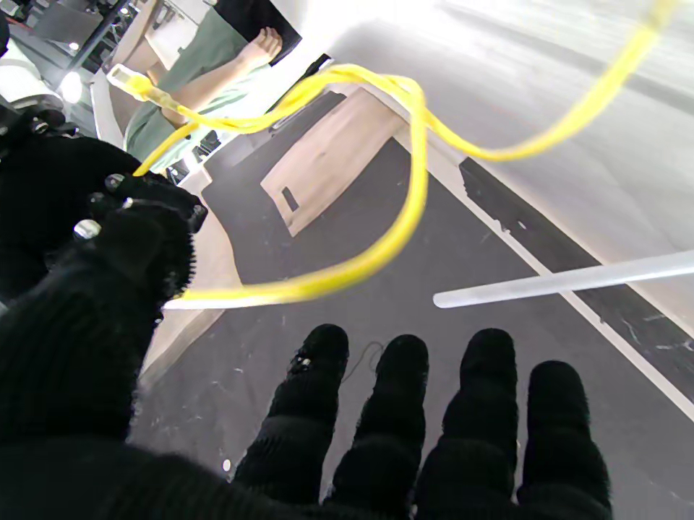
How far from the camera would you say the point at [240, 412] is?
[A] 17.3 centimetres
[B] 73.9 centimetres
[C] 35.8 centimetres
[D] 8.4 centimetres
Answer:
[B]
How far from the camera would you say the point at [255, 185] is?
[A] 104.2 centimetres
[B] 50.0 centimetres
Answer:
[A]
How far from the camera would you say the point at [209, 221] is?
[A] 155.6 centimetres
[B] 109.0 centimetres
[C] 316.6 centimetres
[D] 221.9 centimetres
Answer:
[B]
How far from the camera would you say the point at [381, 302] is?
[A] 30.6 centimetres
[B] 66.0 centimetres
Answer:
[B]
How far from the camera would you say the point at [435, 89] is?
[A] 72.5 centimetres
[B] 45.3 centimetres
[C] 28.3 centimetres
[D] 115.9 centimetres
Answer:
[B]
